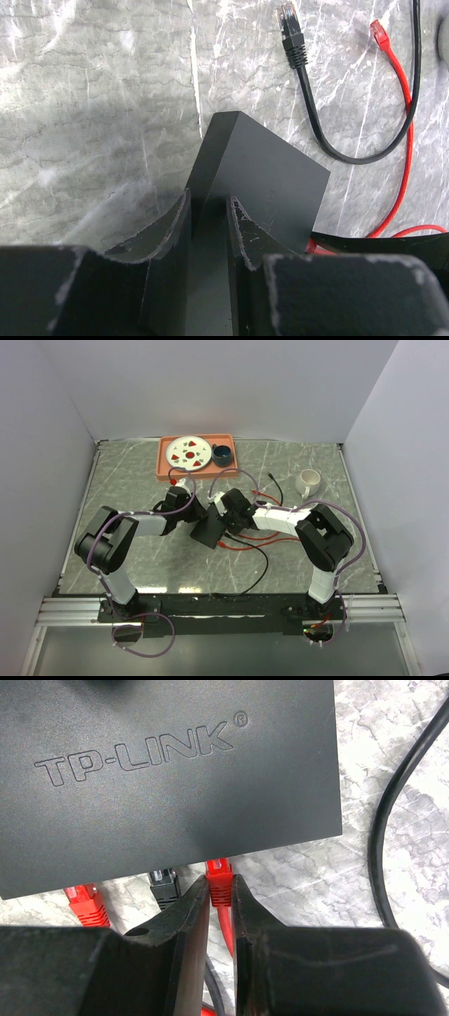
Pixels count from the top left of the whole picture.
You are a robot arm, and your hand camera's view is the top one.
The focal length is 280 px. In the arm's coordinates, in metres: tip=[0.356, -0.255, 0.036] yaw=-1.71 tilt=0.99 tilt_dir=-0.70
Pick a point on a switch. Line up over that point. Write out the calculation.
Switch: at (270, 183)
Spot straight below the gripper: (212, 202)
Gap right in the picture ≈ 0.042 m
Gap up in the picture ≈ 0.007 m
Picture right, in the arm's axes = (cos(yaw), sin(yaw)) = (cos(-1.71), sin(-1.71)) = (-0.139, -0.990)
Picture up, in the arm's axes = (-sin(yaw), cos(yaw)) = (0.990, -0.139)
Move = gap right * picture right + gap up * picture up = 0.042 * (-0.139, -0.990) + 0.007 * (0.990, -0.139) = (0.001, -0.043) m
New position = tip + move = (0.356, -0.255) + (0.001, -0.043) = (0.357, -0.298) m
Distance to move = sqrt(0.001^2 + (-0.043)^2) = 0.043 m
Lined up to begin with (within 0.02 m)? 0.043 >= 0.02, so no
